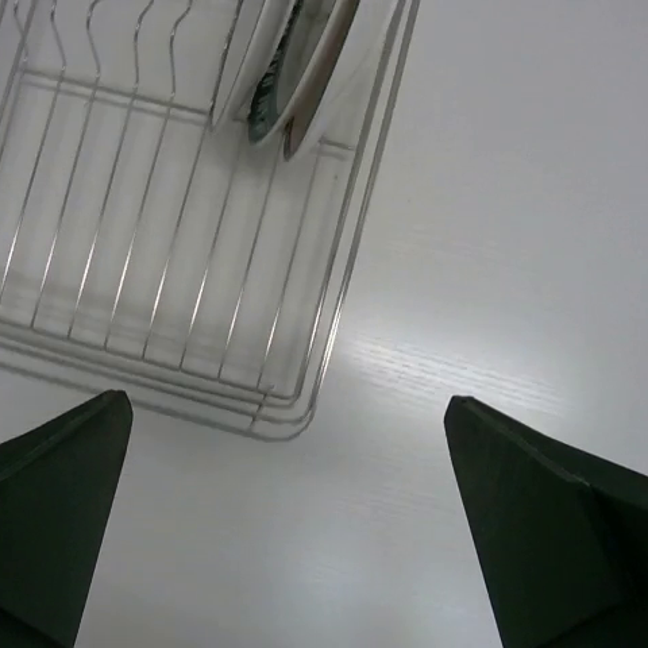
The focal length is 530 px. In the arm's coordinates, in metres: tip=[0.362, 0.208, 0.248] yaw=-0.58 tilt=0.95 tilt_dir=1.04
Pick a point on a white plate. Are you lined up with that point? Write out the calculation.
White plate: at (362, 39)
Spot straight below the gripper: (311, 389)
Gap right in the picture: about 0.034 m
Gap up in the picture: about 0.191 m
Picture right, in the arm's axes = (cos(yaw), sin(yaw)) = (cos(-0.58), sin(-0.58)) = (0.836, -0.548)
Picture up, in the arm's axes = (-sin(yaw), cos(yaw)) = (0.548, 0.836)
Move = gap right * picture right + gap up * picture up = 0.034 * (0.836, -0.548) + 0.191 * (0.548, 0.836) = (0.133, 0.141) m
Goal = tip + move = (0.362, 0.208) + (0.133, 0.141) = (0.495, 0.349) m
Distance to move = sqrt(0.133^2 + 0.141^2) = 0.194 m
Lined up (within 0.02 m)? 0.194 >= 0.02, so no
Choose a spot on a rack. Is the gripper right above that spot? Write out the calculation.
Rack: at (99, 242)
Spot straight below the gripper: (311, 389)
Gap right in the picture: about -0.167 m
Gap up in the picture: about 0.116 m
Picture right, in the arm's axes = (cos(yaw), sin(yaw)) = (cos(-0.58), sin(-0.58)) = (0.836, -0.548)
Picture up, in the arm's axes = (-sin(yaw), cos(yaw)) = (0.548, 0.836)
Move = gap right * picture right + gap up * picture up = -0.167 * (0.836, -0.548) + 0.116 * (0.548, 0.836) = (-0.076, 0.188) m
Goal = tip + move = (0.362, 0.208) + (-0.076, 0.188) = (0.286, 0.396) m
Distance to move = sqrt((-0.076)^2 + 0.188^2) = 0.203 m
Lined up (within 0.02 m)? 0.203 >= 0.02, so no
